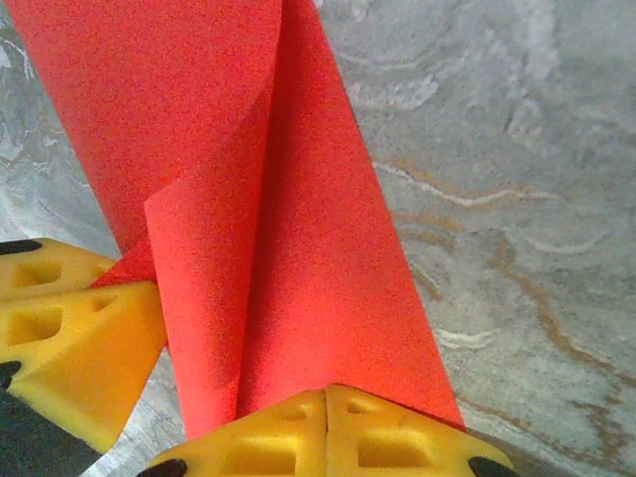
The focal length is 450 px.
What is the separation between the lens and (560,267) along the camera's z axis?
0.053m

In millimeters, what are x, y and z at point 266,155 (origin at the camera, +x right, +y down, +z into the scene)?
(-9, -14, 78)

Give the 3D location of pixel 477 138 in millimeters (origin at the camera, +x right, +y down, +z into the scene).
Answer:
(19, -12, 55)

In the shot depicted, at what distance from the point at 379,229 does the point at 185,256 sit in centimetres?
3.9

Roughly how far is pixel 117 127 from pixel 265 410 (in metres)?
0.077

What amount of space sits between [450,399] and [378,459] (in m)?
0.015

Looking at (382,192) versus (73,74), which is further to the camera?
(73,74)

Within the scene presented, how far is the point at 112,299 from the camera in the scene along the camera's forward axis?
0.112 m

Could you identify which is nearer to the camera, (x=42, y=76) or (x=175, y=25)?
(x=175, y=25)

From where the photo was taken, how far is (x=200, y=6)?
0.077m

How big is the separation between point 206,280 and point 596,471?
0.229 feet

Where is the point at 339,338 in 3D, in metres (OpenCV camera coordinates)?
(0.004, 0.019, 0.083)

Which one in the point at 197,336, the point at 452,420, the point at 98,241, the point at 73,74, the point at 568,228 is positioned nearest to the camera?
the point at 568,228

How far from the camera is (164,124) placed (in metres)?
0.097

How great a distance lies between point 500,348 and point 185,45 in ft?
0.245

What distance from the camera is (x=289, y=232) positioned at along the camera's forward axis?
81 mm

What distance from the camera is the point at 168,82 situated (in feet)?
0.299

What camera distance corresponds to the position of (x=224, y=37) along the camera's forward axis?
0.076 metres

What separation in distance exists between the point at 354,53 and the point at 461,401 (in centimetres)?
5.5

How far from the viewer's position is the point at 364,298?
0.075 metres

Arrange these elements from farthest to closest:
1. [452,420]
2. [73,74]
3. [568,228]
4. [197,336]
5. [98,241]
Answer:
[98,241], [73,74], [197,336], [452,420], [568,228]

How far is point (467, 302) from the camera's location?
64 millimetres

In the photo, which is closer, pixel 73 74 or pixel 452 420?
pixel 452 420
